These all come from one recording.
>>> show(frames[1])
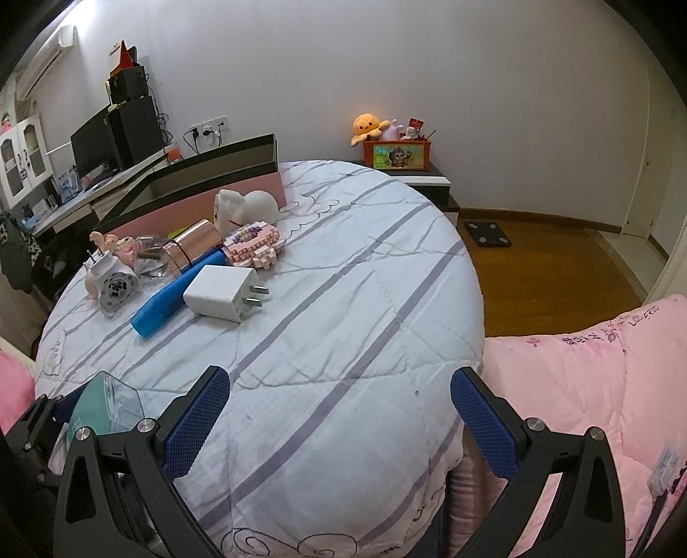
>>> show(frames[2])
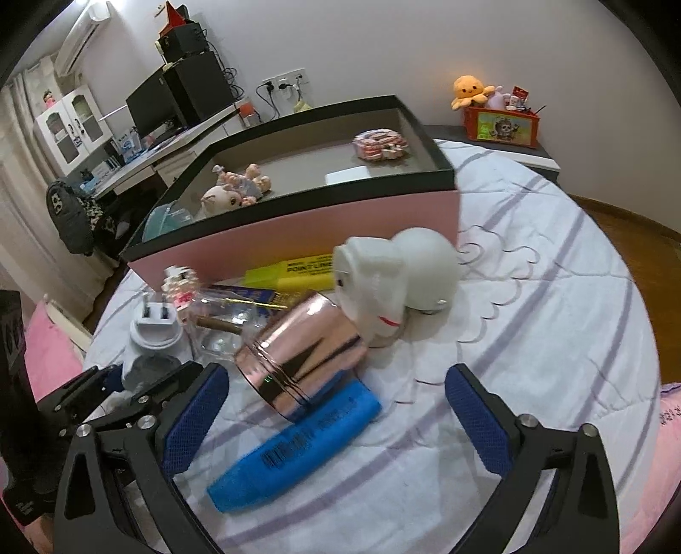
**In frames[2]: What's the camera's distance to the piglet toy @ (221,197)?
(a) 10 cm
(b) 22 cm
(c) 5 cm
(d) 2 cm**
(b)

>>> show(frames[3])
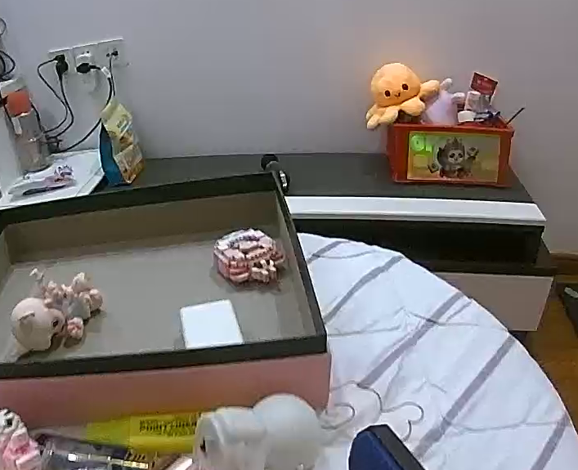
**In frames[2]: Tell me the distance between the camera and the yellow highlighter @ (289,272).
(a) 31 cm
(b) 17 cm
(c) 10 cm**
(b)

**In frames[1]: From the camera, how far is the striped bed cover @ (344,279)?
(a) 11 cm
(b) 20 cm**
(b)

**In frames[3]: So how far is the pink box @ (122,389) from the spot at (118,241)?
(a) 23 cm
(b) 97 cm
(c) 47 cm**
(a)

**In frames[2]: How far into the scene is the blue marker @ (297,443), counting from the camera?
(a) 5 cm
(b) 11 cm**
(b)

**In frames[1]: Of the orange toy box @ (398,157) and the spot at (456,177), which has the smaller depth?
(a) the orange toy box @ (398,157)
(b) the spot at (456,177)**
(a)

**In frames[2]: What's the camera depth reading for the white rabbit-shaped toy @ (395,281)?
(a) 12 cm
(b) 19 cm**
(a)

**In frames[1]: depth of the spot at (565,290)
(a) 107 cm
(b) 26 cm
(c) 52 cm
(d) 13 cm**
(a)

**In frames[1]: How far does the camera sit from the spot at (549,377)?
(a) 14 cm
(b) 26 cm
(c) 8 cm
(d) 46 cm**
(b)

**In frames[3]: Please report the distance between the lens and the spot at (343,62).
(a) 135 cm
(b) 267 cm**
(a)

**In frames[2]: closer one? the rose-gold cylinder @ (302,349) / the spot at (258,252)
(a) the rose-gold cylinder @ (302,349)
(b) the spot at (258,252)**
(a)

